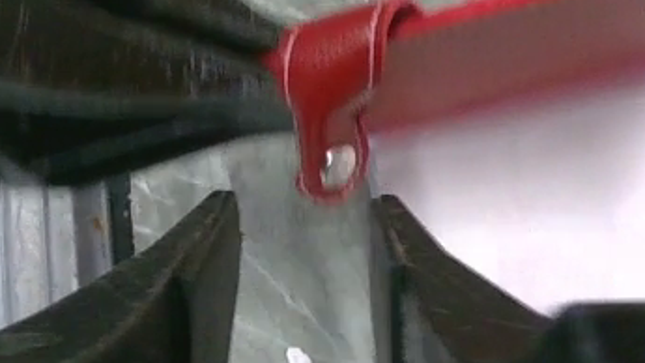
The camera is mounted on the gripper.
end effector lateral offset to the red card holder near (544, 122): 0.06 m right.
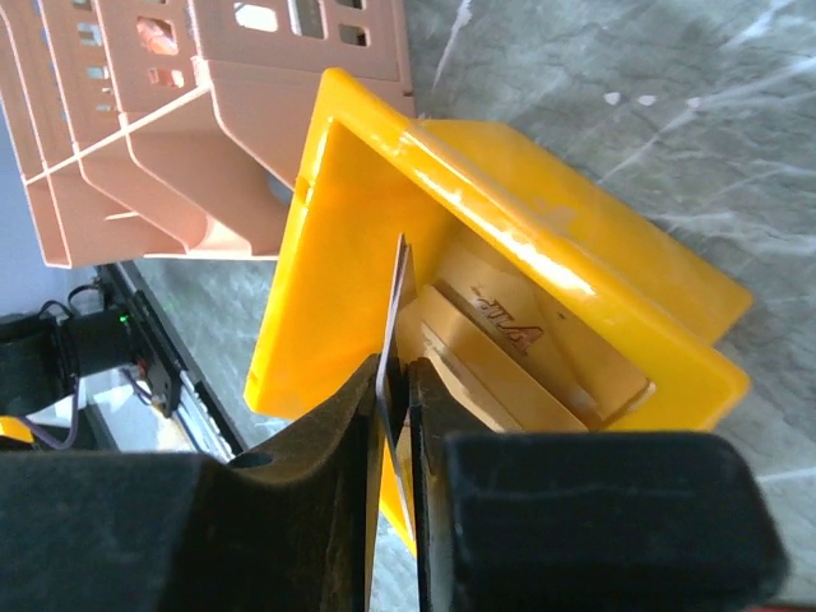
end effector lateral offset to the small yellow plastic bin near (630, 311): 0.04 m right.
